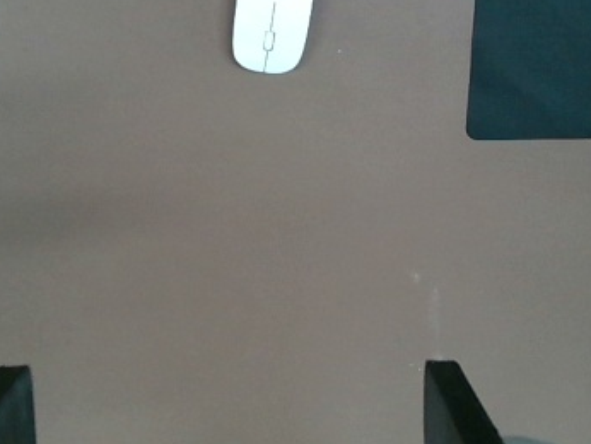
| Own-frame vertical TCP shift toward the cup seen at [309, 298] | can't see any cup |
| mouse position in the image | [275, 23] |
